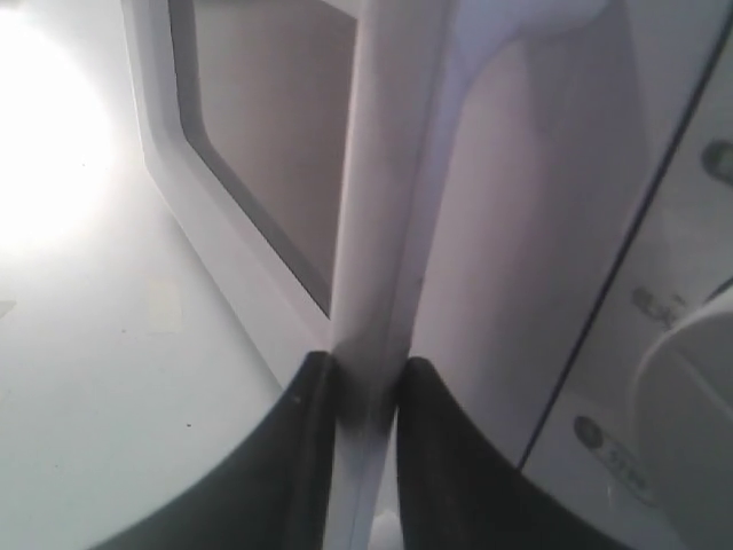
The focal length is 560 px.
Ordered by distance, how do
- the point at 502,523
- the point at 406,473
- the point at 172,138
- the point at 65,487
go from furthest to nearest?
the point at 172,138 > the point at 65,487 > the point at 406,473 > the point at 502,523

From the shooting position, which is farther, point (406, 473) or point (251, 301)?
point (251, 301)

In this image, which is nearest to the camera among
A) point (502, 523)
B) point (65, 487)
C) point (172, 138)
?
point (502, 523)

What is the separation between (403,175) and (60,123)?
1.499ft

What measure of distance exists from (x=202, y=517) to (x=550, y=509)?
0.133ft

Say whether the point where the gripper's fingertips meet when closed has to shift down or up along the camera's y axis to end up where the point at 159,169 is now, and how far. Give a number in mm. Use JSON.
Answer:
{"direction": "up", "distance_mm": 83}

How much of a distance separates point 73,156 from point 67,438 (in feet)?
0.809

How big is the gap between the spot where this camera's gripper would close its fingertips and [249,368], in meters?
0.183

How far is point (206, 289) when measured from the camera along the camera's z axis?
1.087 feet

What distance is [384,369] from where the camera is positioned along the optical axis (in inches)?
4.14

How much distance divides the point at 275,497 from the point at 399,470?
40 mm

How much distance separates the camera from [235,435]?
0.260 m

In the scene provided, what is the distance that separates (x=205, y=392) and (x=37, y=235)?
16.5 centimetres

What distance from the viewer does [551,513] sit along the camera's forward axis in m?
0.067

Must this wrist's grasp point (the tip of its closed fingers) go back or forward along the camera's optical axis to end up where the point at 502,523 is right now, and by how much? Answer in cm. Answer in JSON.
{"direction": "back", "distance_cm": 5.6}

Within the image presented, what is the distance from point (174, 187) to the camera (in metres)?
0.349

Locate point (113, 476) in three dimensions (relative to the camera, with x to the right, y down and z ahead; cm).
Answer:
(-10.6, 9.5, 24.0)

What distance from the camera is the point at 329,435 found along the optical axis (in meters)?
0.100

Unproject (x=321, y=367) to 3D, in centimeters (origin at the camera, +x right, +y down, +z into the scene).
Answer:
(-0.8, 2.2, 10.8)

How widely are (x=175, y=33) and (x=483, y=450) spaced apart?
0.283m

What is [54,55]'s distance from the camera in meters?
0.559

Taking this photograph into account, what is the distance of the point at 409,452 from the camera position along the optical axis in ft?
0.303

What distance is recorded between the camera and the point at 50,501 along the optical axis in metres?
0.229

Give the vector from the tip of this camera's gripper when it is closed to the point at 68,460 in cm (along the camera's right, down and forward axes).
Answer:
(-12.6, 5.7, 12.3)

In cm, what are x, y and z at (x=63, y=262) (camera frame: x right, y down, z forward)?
(-17.8, 0.7, 33.6)

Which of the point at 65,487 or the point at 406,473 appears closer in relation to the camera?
the point at 406,473
